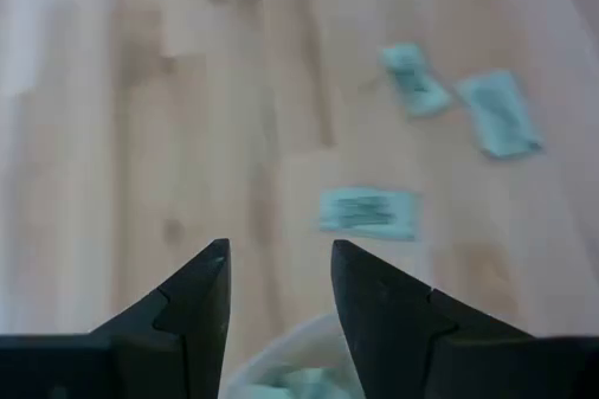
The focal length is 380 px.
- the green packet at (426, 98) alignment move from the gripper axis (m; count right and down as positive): +0.114, -0.024
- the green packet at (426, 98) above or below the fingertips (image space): above
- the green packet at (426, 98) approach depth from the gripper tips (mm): 175
